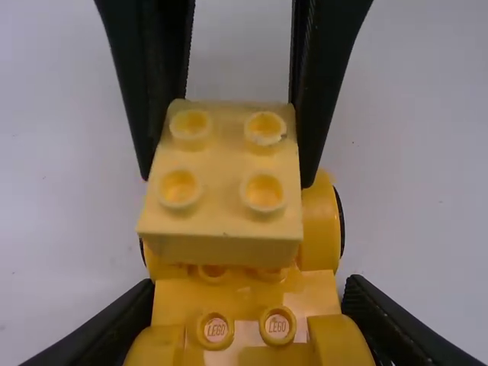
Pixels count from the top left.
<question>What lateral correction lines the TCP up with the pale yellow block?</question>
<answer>Left 0.7 centimetres.</answer>
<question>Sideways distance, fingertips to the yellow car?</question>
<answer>Right 1.9 centimetres.</answer>
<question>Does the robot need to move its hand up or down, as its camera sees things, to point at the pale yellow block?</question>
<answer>Up.</answer>
